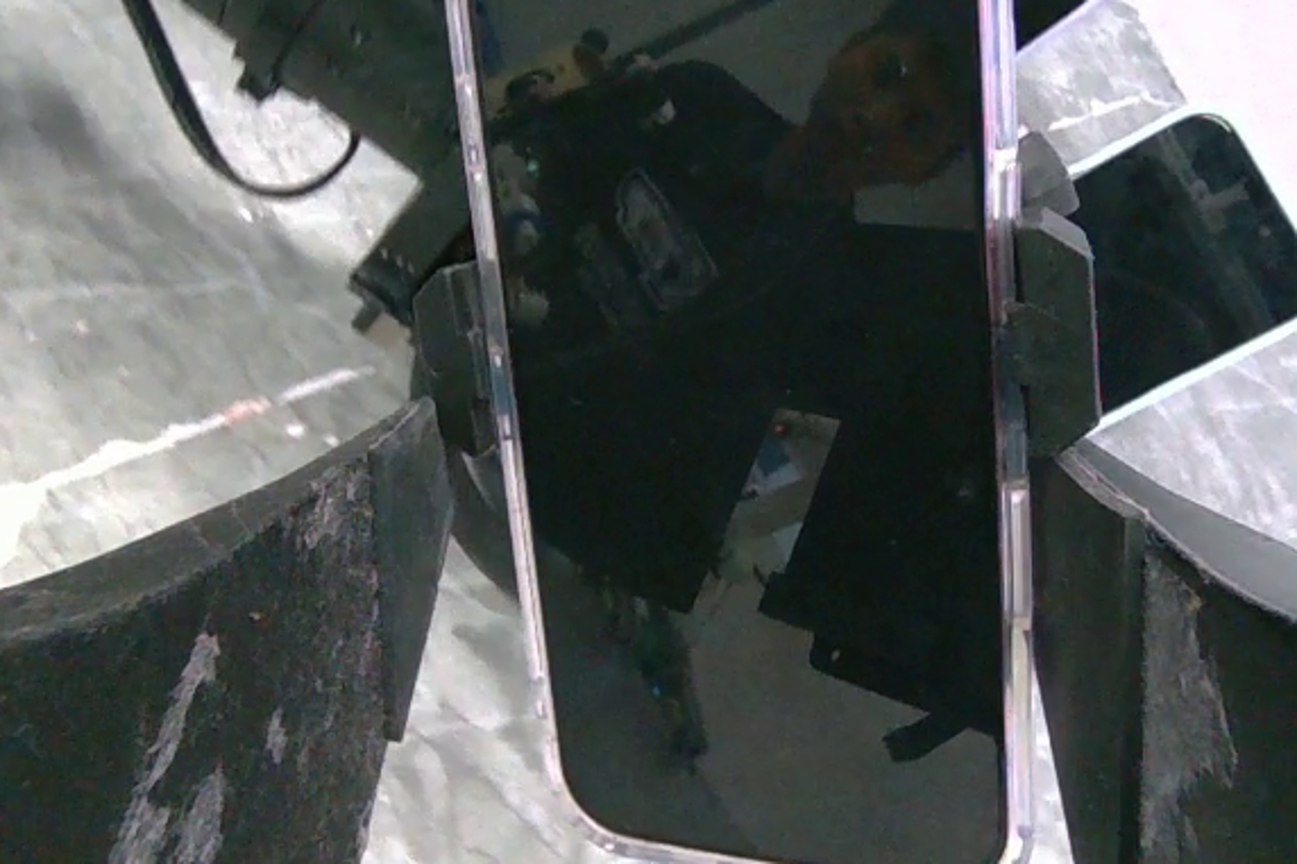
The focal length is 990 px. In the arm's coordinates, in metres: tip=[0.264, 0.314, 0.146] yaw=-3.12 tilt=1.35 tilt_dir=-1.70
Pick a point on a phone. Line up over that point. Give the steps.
Phone: pixel (740, 320)
Going straight down, the gripper lands at: (739, 438)
Offset right in the picture ≈ -0.015 m
Offset up in the picture ≈ 0.007 m
Picture right, in the arm's axes = (cos(yaw), sin(yaw)) = (cos(-3.12), sin(-3.12)) = (-1.000, -0.022)
Picture up, in the arm's axes = (-sin(yaw), cos(yaw)) = (0.022, -1.000)
Move = offset right × picture right + offset up × picture up = -0.015 × (-1.000, -0.022) + 0.007 × (0.022, -1.000) = (0.015, -0.007) m
New position = tip + move = (0.264, 0.314) + (0.015, -0.007) = (0.279, 0.307) m
Length of the move = √(0.015² + (-0.007)²) = 0.017 m
Lined up before moving (within 0.02 m)? 0.017 < 0.02, so yes
